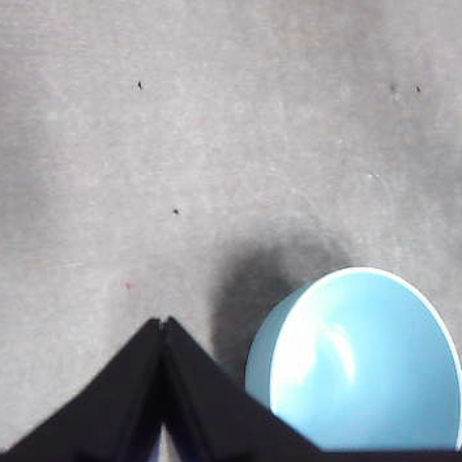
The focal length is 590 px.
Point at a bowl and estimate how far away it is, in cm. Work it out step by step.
Position in the image: (356, 360)
Endpoints: (248, 358), (457, 358)
Size in the image = 457 - 248 = 209 px
True size ≈ 11.3 cm
Depth = focal length × true size / size in the image = 590 × 11.3 / 209 = 31.9 cm
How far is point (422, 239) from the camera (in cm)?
39.8
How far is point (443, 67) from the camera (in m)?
0.438
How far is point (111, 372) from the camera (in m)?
0.103
